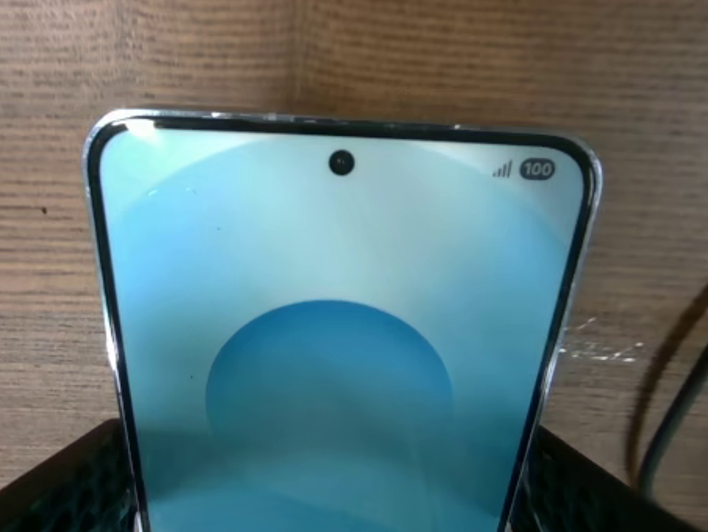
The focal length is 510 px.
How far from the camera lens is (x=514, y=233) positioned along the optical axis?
7.1 centimetres

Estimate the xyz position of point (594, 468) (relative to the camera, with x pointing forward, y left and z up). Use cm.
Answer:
(7.6, -3.6, -3.0)

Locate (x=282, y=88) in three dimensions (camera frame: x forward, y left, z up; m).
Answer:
(0.108, 0.016, 0.038)

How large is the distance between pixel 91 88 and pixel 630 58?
0.12m

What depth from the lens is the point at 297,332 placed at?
75 mm

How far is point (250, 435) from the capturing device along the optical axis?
3.24 inches

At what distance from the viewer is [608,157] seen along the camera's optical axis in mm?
116

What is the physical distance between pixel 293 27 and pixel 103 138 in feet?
0.18

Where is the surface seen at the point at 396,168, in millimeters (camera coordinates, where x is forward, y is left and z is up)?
(67, -5, 13)

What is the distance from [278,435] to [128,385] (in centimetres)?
2.5

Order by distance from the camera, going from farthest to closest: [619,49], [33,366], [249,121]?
[33,366] > [619,49] > [249,121]

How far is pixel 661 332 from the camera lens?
13.7cm

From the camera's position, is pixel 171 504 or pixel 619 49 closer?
pixel 171 504

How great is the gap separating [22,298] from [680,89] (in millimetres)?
164

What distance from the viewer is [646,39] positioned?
106 mm

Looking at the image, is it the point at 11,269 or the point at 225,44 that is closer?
the point at 225,44

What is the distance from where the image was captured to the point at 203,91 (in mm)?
108

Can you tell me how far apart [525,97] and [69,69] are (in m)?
0.10

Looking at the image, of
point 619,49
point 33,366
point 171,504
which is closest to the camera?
point 171,504

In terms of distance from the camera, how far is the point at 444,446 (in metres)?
0.09

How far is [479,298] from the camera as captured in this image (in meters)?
0.07

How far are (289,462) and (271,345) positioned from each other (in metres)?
0.02

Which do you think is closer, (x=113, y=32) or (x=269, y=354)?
(x=269, y=354)
